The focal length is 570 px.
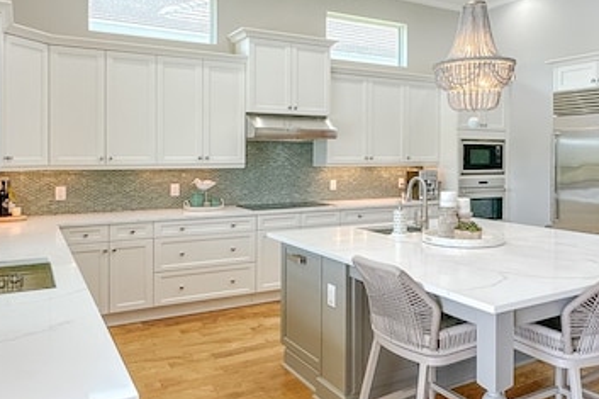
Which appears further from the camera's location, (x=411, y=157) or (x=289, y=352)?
(x=411, y=157)

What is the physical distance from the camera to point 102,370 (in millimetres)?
1355

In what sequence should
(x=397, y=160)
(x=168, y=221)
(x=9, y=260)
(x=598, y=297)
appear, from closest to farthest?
(x=598, y=297) → (x=9, y=260) → (x=168, y=221) → (x=397, y=160)

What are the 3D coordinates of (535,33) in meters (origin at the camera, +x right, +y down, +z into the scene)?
(2.62, -1.84, 6.12)

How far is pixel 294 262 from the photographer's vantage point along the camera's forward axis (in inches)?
137

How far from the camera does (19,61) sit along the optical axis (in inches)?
173

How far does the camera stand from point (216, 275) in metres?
5.09

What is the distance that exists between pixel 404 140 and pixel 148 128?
8.87ft

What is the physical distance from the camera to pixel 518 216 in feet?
21.0

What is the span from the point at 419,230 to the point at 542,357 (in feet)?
5.34

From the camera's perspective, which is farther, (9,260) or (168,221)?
(168,221)

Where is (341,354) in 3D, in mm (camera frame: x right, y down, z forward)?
(232, 818, 2981)

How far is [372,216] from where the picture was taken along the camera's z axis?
5.81 m

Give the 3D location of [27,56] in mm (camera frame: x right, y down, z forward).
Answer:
(-1983, -1048, 4458)

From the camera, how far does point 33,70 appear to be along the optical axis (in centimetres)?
450

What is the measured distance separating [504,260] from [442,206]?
59cm

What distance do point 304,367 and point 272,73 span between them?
294 centimetres

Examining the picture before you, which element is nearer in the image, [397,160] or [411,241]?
[411,241]

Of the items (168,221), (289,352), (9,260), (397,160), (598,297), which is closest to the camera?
(598,297)

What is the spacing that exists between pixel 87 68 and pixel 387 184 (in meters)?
3.35

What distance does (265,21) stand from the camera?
18.9 ft

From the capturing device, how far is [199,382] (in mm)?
3529

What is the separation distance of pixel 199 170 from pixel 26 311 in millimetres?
3729
